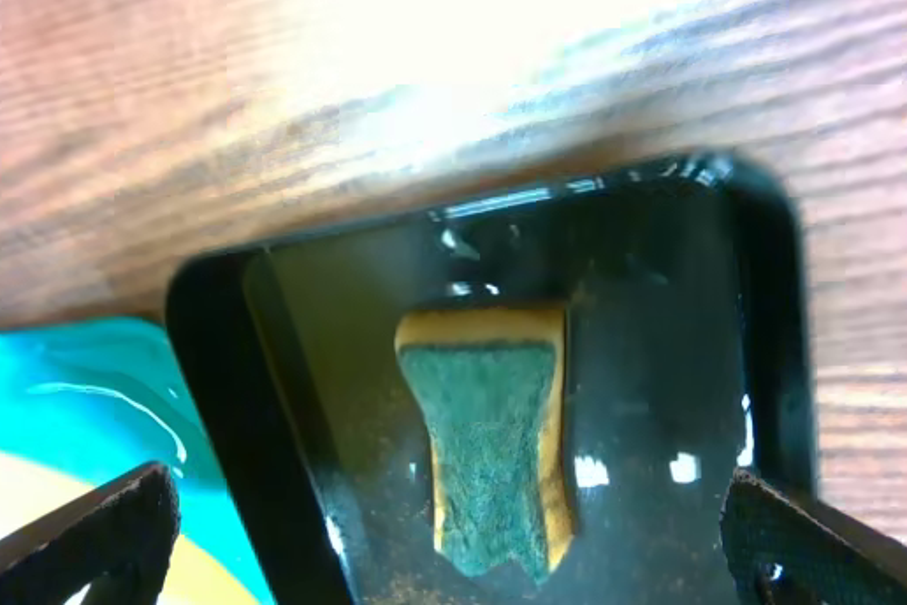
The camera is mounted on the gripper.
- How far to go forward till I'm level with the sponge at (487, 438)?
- About 7.7 cm, forward only.
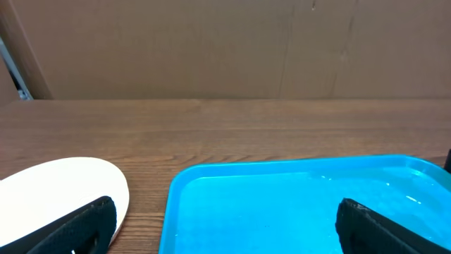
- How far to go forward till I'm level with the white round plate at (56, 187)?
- About 17.5 cm, forward only.
